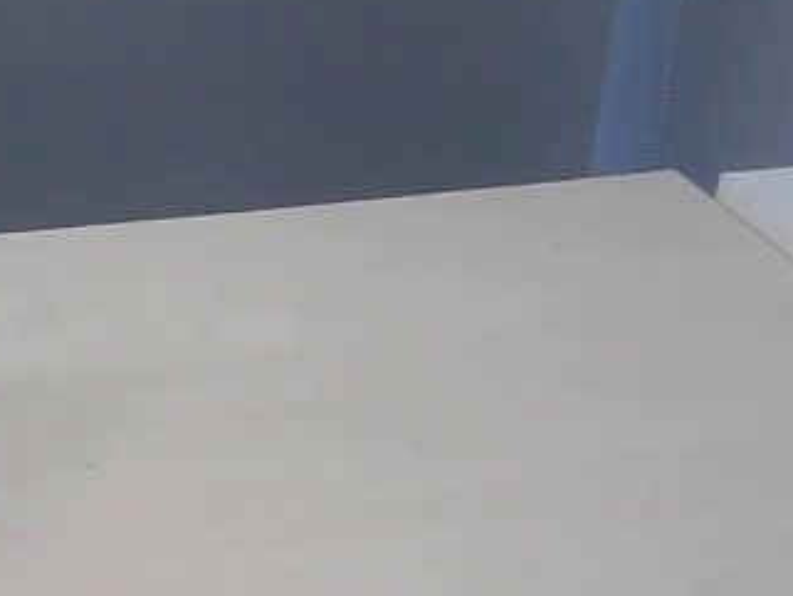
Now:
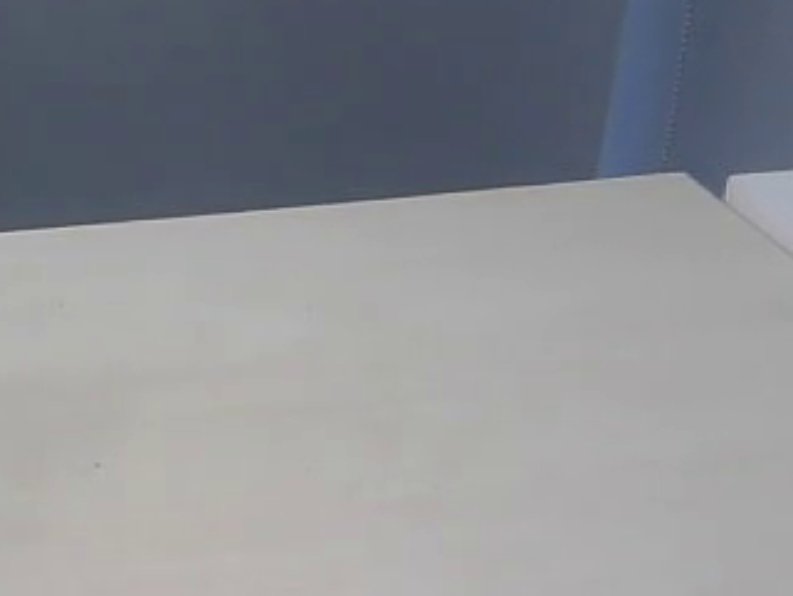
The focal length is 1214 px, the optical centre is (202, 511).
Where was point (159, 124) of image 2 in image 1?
[151, 126]
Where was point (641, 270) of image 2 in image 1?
[633, 268]
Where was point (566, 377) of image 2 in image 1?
[559, 375]
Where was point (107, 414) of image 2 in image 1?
[100, 415]
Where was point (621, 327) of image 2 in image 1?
[613, 325]
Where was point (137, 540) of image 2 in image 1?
[130, 540]
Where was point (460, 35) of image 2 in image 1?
[452, 36]
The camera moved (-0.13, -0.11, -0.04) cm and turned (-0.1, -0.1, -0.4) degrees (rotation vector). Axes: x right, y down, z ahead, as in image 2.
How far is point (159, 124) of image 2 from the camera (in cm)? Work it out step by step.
Match in image 1: (151, 126)
Lens distortion: small
With the camera's turn undone = (151, 126) rotated by (0.1, 0.1, 0.4) degrees = (156, 123)
Disparity in x = 156 - 159 = -3 px, too small to triangulate
Estimated depth: about 83.9 cm
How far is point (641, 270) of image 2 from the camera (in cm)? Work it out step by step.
Match in image 1: (633, 268)
Lens distortion: small
With the camera's turn undone = (633, 268) rotated by (0.1, 0.1, 0.4) degrees = (637, 269)
Disparity in x = 637 - 641 = -4 px, too small to triangulate
Estimated depth: about 57.3 cm
